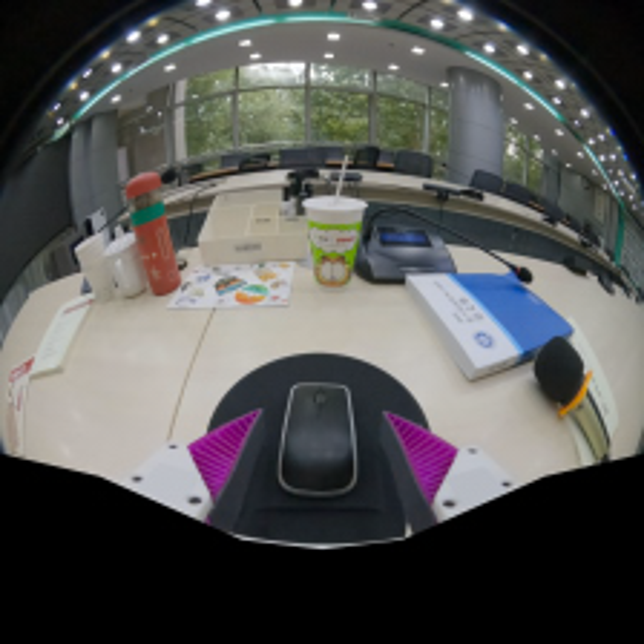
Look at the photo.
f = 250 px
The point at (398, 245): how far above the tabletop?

It's 42 millimeters up.

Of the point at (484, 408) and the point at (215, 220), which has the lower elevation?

The point at (484, 408) is lower.

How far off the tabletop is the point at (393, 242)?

Its height is 46 millimeters.

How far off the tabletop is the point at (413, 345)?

Its height is 0 millimeters.

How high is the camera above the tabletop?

The camera is at 218 millimeters.

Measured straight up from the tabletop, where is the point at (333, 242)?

It's 84 millimeters up.

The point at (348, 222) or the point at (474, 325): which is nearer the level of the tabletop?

It's the point at (474, 325).

